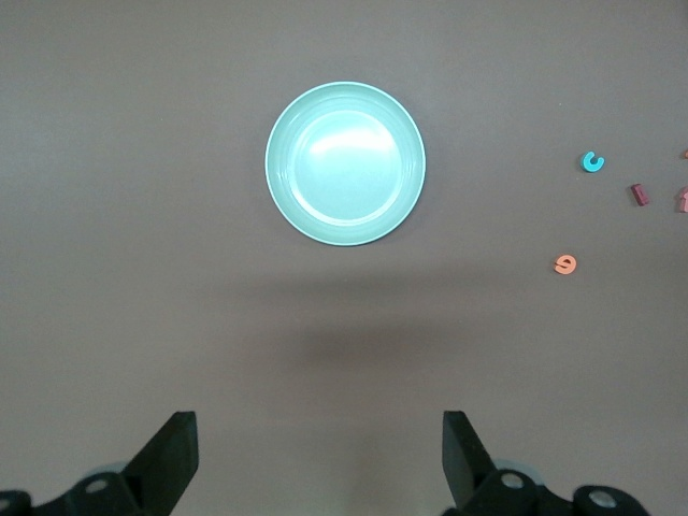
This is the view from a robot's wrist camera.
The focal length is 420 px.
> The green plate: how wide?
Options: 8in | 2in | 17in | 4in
8in
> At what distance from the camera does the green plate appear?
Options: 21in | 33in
21in
